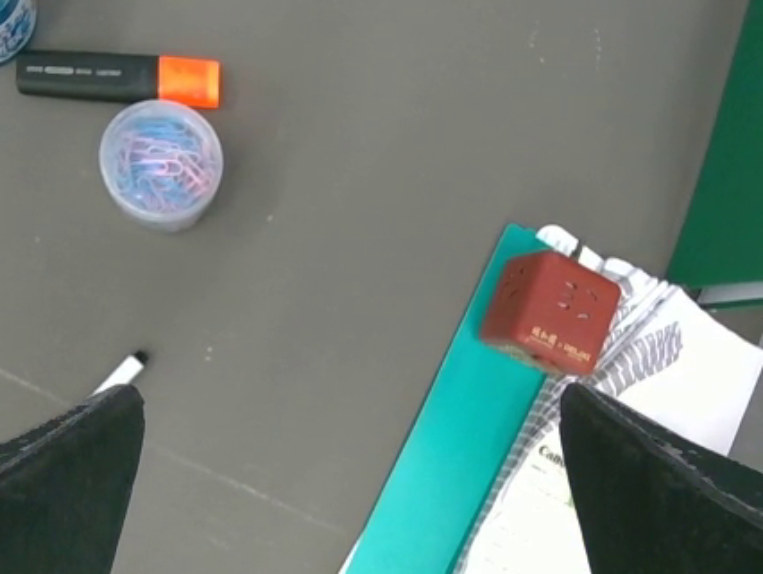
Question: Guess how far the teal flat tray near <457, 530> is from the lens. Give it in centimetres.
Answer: 43.1 cm

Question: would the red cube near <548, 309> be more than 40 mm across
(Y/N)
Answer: Y

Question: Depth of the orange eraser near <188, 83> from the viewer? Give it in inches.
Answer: 15.2 in

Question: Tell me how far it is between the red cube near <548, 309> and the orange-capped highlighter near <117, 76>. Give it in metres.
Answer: 0.268 m

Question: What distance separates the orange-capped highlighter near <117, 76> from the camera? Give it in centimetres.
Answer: 37.7 cm

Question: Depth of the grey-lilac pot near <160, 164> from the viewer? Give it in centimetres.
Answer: 34.8 cm

